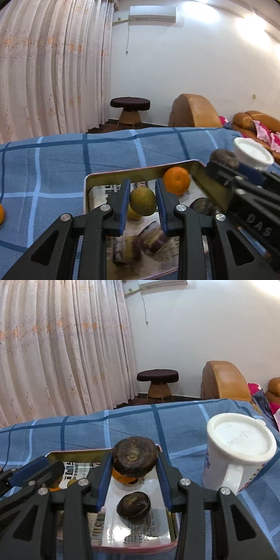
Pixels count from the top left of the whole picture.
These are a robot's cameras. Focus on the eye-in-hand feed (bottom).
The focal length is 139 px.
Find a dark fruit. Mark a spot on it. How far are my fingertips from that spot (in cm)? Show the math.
Where the fingertips would meet: at (133, 459), depth ≈ 12.9 cm
Dark fruit: at (134, 459), depth ≈ 10.3 cm
Ahead = object depth - fingertip depth = 10.3 - 12.9 = -2.6 cm
Right of the fingertips ≈ 0.0 cm
Down from the fingertips ≈ -0.7 cm
Total distance = sqrt(ahead^2 + right^2 + down^2) = sqrt((-2.6)^2 + 0.0^2 + (-0.7)^2) = 2.7 cm
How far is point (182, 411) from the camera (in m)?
0.273
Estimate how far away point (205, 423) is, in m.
0.253
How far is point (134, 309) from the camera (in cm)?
181.5
